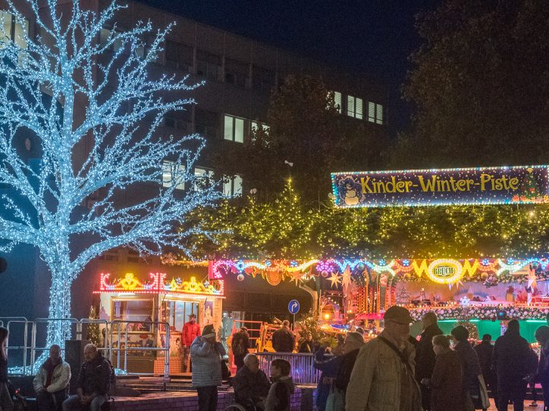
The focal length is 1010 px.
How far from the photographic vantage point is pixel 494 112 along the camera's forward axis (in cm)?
2741

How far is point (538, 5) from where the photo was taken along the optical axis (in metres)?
25.6

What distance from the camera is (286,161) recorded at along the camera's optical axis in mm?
40245

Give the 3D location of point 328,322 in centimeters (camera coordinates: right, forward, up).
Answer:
(141, 2630, -305)

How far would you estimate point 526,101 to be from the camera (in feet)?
89.2

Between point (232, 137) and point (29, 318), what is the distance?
98.1 ft

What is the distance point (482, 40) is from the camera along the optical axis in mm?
27257

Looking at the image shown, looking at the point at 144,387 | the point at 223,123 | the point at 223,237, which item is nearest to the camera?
the point at 144,387

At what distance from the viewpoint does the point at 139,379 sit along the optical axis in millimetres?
20896

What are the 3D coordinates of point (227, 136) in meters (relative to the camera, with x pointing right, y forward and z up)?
(-2.28, 49.20, 3.34)

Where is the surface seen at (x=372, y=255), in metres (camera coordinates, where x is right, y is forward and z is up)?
(2.23, 22.95, -1.14)

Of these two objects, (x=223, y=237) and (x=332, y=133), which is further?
(x=332, y=133)

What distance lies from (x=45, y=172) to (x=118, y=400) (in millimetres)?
6995

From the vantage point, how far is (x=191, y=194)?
38.2 m

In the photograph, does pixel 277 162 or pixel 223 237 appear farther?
pixel 277 162

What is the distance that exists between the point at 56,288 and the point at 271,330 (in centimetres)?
1382

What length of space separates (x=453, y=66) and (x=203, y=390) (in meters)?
15.9

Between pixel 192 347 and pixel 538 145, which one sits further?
pixel 538 145

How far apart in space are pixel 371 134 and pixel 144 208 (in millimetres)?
10495

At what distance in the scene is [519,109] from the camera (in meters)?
27.3

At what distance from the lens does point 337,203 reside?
2346 cm

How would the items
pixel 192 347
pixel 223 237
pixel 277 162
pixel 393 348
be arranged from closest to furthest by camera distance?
1. pixel 393 348
2. pixel 192 347
3. pixel 223 237
4. pixel 277 162

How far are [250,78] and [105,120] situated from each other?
30.6 meters
